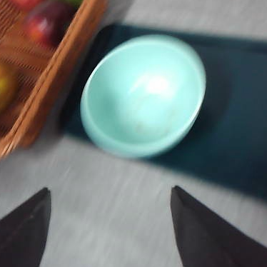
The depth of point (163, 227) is 0.320 m.
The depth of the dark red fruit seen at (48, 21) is 0.382 m.
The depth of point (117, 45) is 0.415 m.
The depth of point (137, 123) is 0.363 m.
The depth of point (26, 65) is 0.437 m.
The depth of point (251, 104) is 0.336 m.
